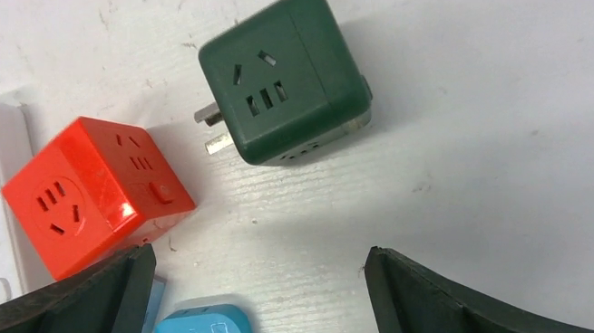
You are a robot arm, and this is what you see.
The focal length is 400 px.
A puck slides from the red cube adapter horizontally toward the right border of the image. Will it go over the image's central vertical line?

yes

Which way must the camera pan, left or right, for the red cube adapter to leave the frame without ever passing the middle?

right

